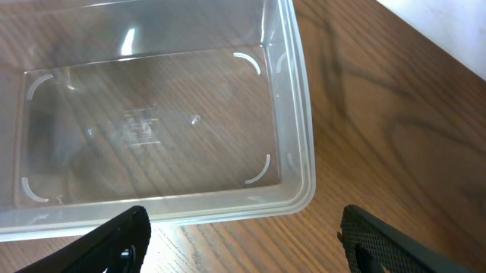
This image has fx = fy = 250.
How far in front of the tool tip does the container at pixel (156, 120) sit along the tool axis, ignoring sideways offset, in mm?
Approx. 185 mm.
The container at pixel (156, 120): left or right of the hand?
Left for the container at pixel (156, 120).
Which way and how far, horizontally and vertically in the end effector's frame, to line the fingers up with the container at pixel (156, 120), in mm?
It's 96 mm to the left and 28 mm down.
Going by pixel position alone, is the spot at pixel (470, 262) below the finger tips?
Yes.
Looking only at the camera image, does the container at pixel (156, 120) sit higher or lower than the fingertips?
In the camera image, the container at pixel (156, 120) appears higher than the fingertips.
